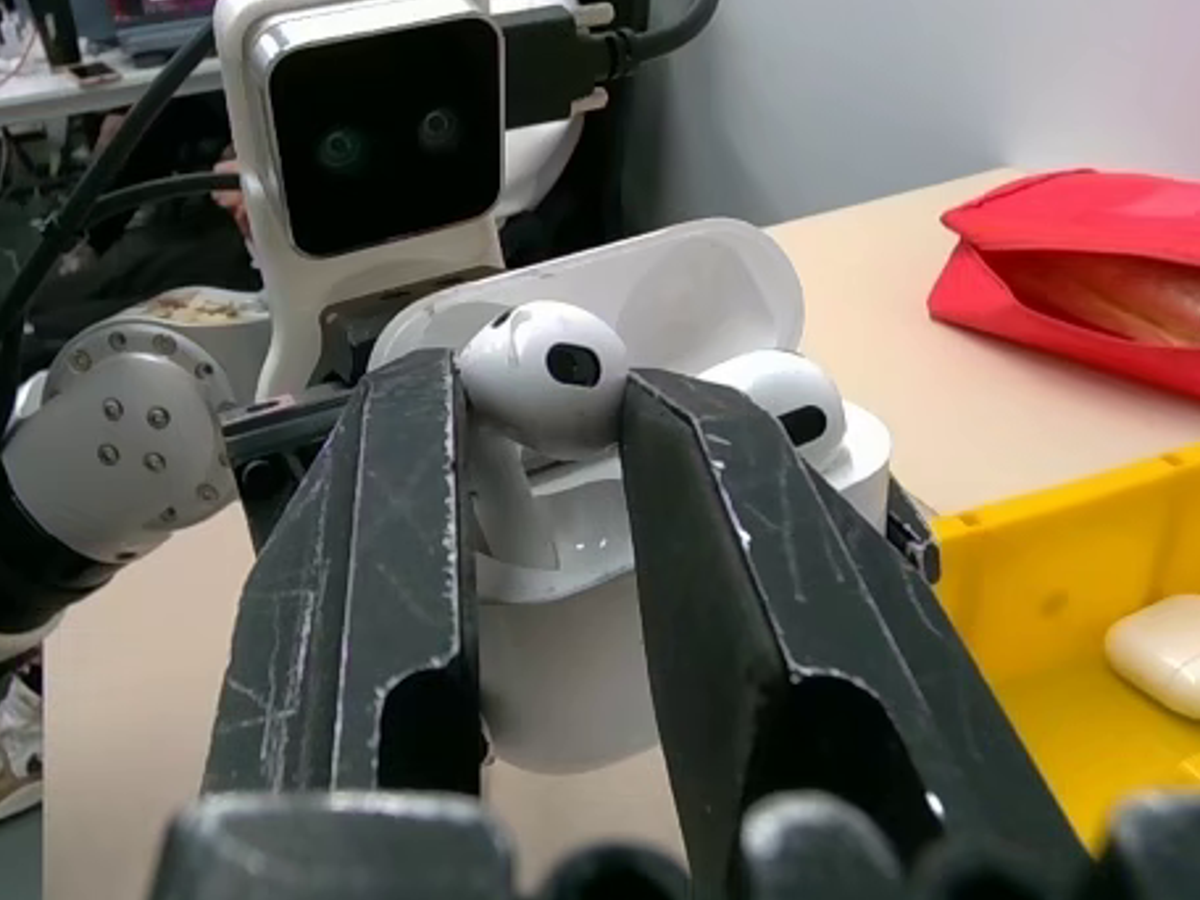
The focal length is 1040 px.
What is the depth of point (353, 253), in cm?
19.1
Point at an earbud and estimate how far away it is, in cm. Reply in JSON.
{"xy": [780, 382], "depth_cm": 13.8}
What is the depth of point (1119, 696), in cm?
36.8
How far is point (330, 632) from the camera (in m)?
0.061
